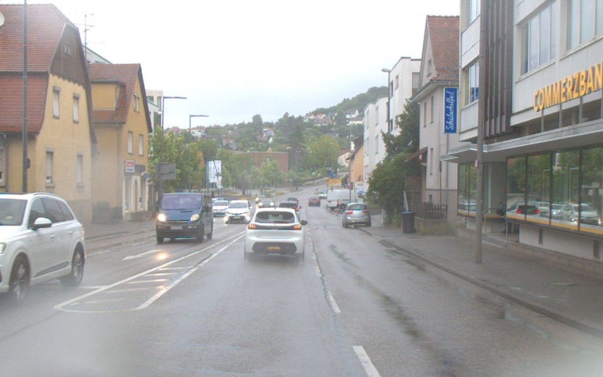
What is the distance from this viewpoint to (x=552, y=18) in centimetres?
2353

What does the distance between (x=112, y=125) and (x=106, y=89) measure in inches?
102

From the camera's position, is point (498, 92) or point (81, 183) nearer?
point (498, 92)

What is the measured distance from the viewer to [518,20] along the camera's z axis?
2710 centimetres

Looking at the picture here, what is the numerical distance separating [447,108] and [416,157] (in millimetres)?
11861

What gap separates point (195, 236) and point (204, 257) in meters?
8.17

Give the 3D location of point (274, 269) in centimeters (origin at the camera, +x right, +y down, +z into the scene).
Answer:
(-70, 200, 2105)

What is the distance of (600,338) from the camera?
1043 centimetres

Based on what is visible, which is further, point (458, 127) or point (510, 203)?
point (458, 127)

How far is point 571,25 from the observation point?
22042 millimetres

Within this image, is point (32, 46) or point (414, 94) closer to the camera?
point (32, 46)

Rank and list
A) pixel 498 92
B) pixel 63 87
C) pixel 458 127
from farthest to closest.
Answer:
pixel 63 87, pixel 458 127, pixel 498 92

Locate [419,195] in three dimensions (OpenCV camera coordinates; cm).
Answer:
(742, 44, 5178)

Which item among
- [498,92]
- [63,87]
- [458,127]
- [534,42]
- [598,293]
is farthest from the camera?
[63,87]

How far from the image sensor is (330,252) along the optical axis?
28306 millimetres

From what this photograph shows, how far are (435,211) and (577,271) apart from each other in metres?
22.1

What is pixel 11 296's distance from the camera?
1232 cm

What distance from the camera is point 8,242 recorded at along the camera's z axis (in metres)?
12.4

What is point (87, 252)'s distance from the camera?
16009 mm

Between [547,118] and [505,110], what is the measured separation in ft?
16.9

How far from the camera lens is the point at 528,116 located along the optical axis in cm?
2523

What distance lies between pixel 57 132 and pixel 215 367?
33.9 metres

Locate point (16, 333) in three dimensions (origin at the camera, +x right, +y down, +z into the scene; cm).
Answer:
(-349, 169, 985)
